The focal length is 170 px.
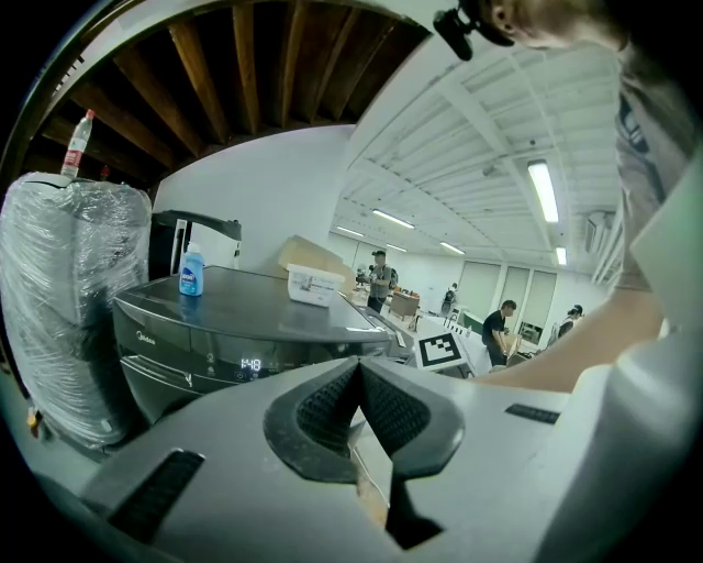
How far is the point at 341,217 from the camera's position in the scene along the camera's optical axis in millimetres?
4947

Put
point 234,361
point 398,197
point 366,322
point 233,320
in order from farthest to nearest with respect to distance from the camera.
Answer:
point 398,197 → point 366,322 → point 233,320 → point 234,361

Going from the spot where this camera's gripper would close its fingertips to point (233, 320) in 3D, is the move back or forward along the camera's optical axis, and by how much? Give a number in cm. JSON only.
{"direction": "forward", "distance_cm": 14.0}

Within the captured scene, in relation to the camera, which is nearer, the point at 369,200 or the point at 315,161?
the point at 315,161

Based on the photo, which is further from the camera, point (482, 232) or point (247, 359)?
point (482, 232)

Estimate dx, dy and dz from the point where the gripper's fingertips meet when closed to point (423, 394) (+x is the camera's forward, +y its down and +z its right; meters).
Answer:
(-0.052, -0.005, 0.021)

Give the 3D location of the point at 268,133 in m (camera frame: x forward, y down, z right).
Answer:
(1.104, -1.308, -0.769)

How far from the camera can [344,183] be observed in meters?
3.082

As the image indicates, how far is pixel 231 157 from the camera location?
1.071 meters

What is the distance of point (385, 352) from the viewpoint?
13.60 inches

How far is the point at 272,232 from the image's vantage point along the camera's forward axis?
1428 millimetres

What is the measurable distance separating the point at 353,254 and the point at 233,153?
4.982 metres

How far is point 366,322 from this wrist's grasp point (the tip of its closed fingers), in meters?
0.316

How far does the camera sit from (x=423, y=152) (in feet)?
5.549

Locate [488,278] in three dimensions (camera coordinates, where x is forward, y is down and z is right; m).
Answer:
(4.291, -0.009, 4.113)

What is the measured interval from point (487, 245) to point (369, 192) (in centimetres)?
332.3

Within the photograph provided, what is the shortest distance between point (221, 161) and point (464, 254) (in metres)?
5.851

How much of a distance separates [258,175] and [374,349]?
5.497 feet

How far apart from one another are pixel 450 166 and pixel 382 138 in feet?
3.145

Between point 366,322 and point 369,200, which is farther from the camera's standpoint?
point 369,200

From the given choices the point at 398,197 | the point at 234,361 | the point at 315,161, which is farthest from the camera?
the point at 398,197

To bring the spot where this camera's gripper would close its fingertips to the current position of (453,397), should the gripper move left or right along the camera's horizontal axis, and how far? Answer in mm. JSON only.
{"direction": "right", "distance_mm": 32}

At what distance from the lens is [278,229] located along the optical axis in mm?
1446

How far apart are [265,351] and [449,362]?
267 millimetres

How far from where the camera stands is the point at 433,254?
514.3 cm

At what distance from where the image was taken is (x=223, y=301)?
1.000 ft

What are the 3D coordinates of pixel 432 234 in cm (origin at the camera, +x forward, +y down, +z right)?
(449.9, -129.4, 227.3)
